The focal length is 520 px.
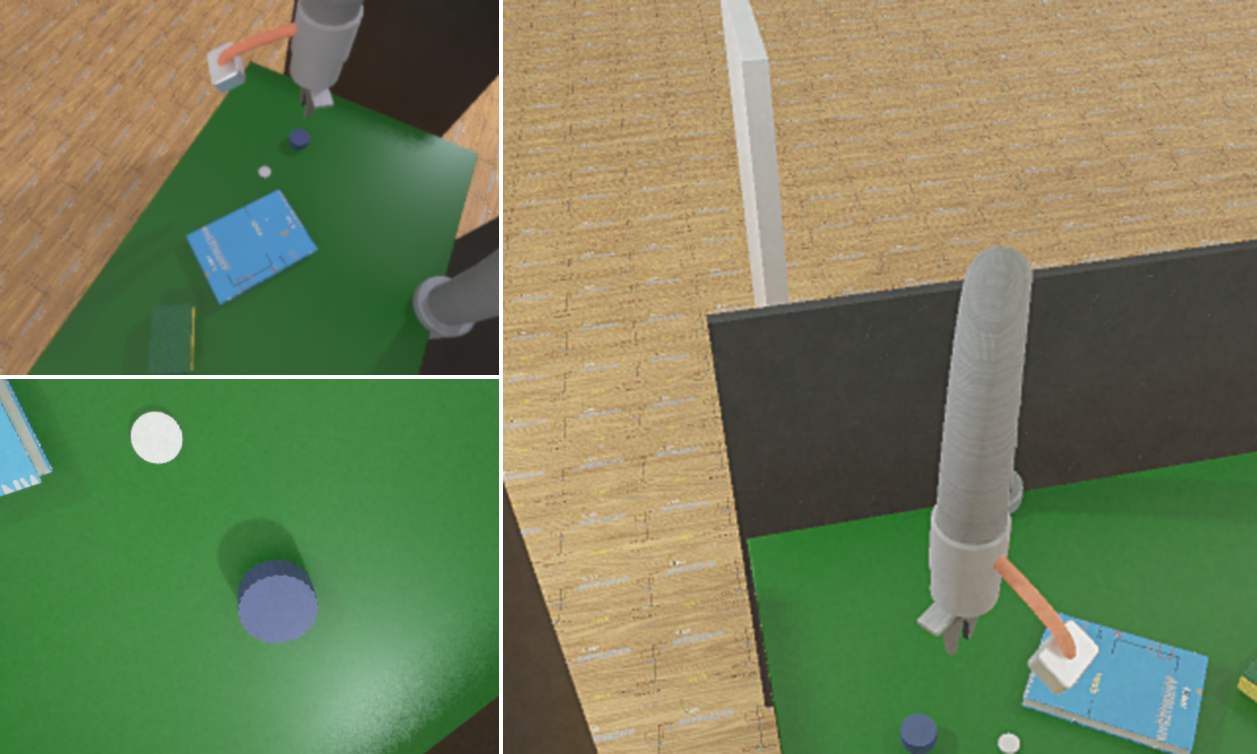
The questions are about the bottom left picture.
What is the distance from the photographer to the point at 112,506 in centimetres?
24.4

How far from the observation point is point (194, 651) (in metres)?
0.283

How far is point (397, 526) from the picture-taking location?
0.254 m

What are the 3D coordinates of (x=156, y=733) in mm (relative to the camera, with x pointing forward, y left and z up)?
(309, 56, -100)

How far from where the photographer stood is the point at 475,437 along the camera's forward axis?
23.5 cm

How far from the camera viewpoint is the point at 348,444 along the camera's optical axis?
0.234 m

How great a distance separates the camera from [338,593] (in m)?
0.270

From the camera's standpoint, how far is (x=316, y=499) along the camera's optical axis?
0.246 meters

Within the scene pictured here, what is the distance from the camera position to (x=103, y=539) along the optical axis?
25.1 centimetres

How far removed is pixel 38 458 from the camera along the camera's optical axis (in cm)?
22.7
